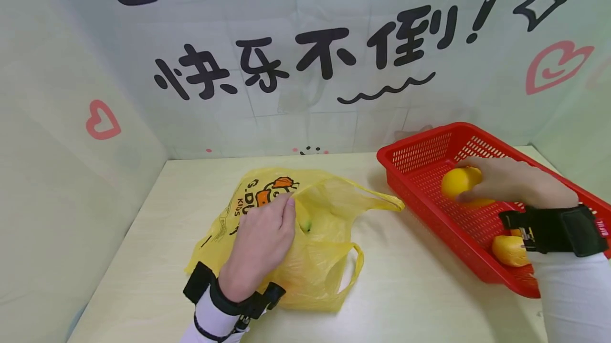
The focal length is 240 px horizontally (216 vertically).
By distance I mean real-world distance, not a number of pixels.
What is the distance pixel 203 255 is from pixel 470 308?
456mm

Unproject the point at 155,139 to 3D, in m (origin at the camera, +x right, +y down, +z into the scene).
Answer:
(-0.381, -0.085, 0.585)

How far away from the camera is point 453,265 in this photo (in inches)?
17.01

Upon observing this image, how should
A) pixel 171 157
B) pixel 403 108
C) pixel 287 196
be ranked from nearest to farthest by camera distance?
pixel 287 196 → pixel 403 108 → pixel 171 157

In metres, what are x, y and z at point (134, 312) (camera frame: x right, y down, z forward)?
(-0.293, 0.263, 0.396)

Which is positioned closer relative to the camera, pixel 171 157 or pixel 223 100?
pixel 223 100

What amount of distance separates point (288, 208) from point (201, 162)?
0.446m

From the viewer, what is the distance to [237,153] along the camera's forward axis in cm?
65.4

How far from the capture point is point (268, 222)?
287 mm

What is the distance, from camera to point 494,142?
0.521m

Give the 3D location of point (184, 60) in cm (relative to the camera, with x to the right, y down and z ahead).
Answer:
(-23.6, -23.1, 44.7)

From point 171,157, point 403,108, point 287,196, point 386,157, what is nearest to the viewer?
point 287,196

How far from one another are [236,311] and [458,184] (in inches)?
15.28

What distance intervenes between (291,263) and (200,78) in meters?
0.424

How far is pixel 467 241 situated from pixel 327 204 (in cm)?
25.8

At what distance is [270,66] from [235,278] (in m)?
0.412

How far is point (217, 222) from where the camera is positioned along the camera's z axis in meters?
0.461

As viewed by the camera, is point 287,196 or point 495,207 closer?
point 287,196

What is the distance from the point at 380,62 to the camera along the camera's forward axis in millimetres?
451

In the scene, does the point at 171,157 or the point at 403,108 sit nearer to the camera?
the point at 403,108

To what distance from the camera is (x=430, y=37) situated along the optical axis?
0.430 m

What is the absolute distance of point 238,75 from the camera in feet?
1.552

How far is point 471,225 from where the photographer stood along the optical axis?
19.33 inches
